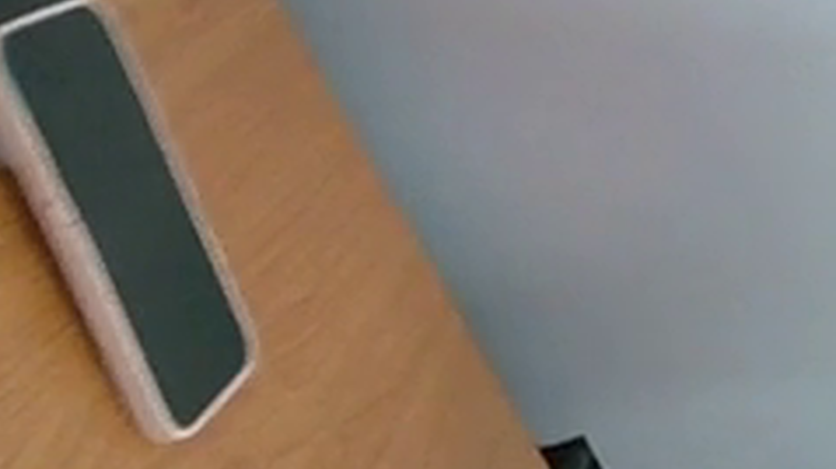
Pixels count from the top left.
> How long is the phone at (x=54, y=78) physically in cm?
It's 15.0 cm long.
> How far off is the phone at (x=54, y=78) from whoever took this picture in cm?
Close to 45.8 cm.
